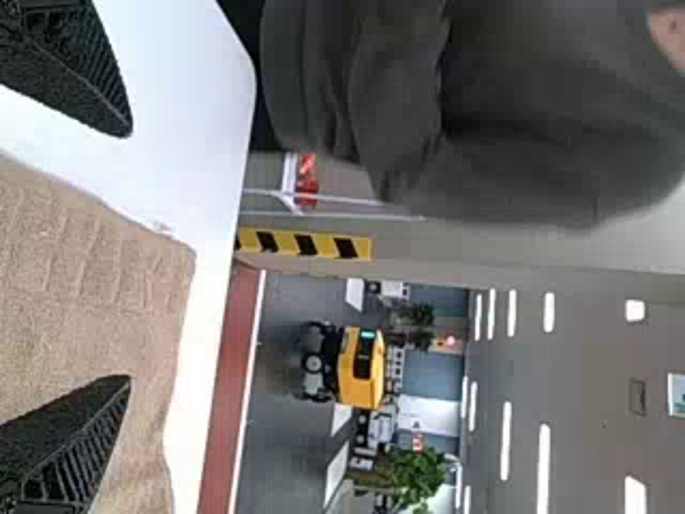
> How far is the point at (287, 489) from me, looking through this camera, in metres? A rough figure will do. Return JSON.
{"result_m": 4.2}
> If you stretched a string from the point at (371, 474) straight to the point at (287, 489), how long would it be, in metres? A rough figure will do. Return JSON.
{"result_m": 4.5}
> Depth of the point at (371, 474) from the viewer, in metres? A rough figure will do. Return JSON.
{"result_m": 8.2}
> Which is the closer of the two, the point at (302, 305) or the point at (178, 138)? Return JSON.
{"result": "point at (178, 138)"}
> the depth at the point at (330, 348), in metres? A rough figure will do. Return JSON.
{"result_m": 4.5}
